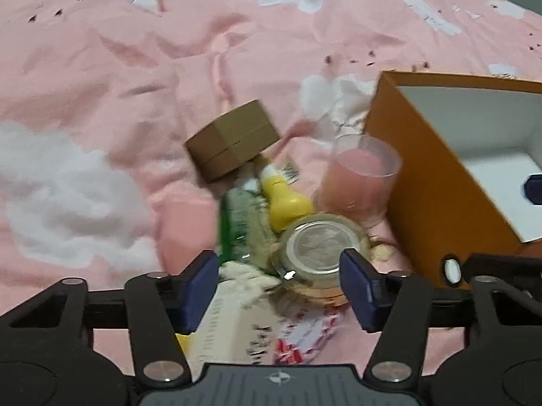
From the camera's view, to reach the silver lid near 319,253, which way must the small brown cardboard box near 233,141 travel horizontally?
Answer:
right
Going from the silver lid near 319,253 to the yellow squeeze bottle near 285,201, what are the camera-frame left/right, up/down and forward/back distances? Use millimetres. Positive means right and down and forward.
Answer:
-24, -34, 39
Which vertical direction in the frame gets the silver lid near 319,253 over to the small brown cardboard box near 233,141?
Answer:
up
